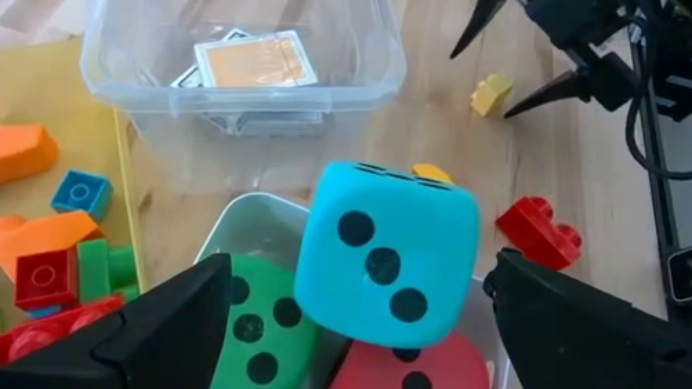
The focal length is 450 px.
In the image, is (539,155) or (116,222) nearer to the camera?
(116,222)

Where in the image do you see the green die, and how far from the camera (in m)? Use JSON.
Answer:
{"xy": [257, 341], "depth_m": 0.249}

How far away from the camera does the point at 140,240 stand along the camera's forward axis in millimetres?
321

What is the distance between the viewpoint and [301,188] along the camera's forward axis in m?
0.40

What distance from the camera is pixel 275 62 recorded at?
0.38m

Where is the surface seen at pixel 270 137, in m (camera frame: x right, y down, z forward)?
(-0.054, -0.040, 0.313)

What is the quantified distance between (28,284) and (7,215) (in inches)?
2.79

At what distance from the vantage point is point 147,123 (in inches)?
10.54

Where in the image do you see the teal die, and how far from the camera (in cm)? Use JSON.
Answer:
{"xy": [384, 255], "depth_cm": 21.2}

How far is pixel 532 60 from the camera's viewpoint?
52.4 centimetres

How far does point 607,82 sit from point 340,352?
32.1cm

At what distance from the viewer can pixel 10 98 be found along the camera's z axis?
0.36 metres

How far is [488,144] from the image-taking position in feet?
1.49

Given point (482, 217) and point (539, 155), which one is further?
point (539, 155)

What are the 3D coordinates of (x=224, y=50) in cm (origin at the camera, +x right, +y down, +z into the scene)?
(-10.5, -12.4, 37.6)

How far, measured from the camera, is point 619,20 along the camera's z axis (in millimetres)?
361

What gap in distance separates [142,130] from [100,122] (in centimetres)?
15.4

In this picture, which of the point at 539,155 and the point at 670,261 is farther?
the point at 539,155

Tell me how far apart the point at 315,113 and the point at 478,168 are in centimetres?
22.0
